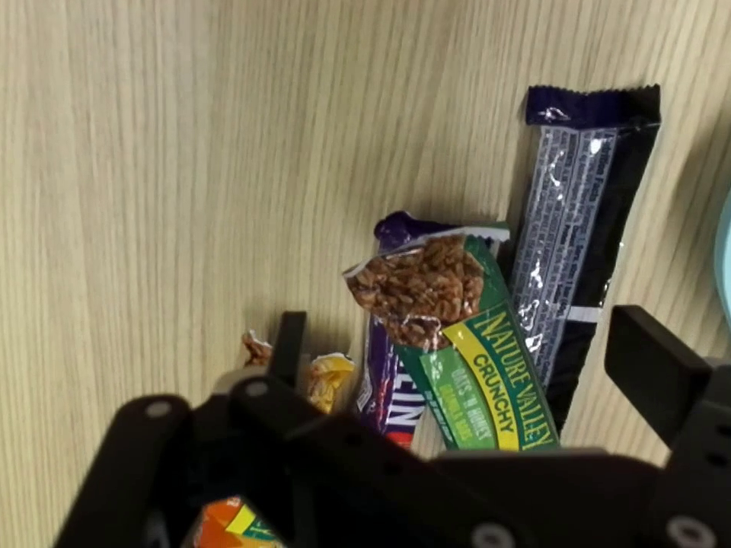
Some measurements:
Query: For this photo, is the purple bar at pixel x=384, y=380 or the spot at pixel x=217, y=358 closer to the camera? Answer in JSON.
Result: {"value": "purple bar at pixel x=384, y=380"}
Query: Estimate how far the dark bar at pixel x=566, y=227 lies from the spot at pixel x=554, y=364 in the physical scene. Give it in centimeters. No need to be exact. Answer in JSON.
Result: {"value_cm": 6}
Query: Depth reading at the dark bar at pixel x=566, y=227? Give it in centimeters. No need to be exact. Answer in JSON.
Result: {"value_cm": 20}
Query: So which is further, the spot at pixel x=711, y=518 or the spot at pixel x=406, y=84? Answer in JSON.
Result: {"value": "spot at pixel x=406, y=84"}
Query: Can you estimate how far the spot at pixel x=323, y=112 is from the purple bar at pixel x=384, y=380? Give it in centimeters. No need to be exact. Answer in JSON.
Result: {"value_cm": 11}
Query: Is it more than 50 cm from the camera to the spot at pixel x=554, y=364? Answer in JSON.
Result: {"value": false}
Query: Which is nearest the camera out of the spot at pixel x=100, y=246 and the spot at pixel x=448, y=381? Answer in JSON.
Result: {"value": "spot at pixel x=448, y=381"}
